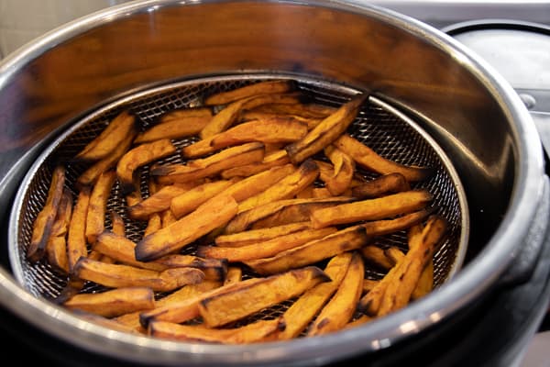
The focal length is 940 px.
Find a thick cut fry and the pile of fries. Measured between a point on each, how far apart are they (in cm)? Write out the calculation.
Thick cut fry: at (265, 247), depth: about 41.1 cm
Pile of fries: at (240, 222), depth: about 42.7 cm
Gap in the image plane: about 1.5 cm
Depth gap = 42.7 - 41.1 = 1.6 cm
Straight-line distance = sqrt(gap in the image plane^2 + depth gap^2) = sqrt(1.5^2 + 1.6^2) = 2.2 cm
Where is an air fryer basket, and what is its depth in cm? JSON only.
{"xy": [189, 93], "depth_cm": 50.4}
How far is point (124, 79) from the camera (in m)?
0.490
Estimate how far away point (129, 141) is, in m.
0.471
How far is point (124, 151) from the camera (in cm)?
46.8
